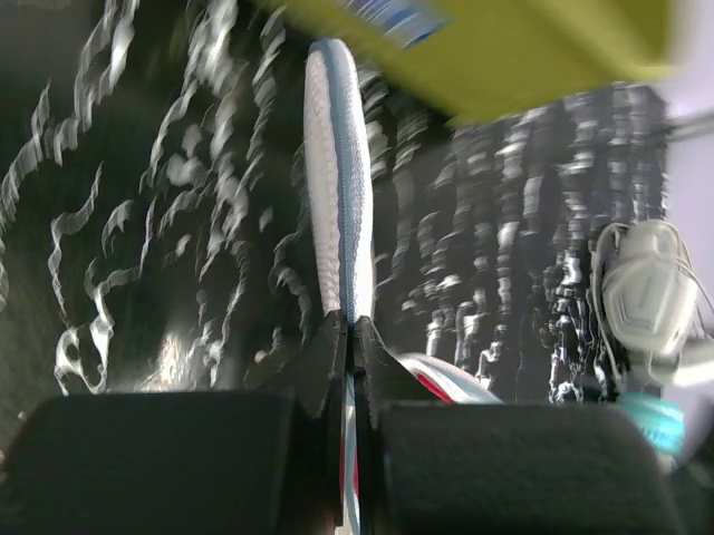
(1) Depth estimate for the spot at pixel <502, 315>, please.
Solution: 17.6 inches.
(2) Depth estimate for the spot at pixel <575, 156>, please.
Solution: 21.8 inches.
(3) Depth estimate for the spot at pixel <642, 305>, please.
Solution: 19.6 inches.
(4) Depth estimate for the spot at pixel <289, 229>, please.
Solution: 12.6 inches.
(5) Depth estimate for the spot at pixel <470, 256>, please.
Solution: 16.8 inches.
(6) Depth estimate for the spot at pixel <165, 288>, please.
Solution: 10.7 inches.
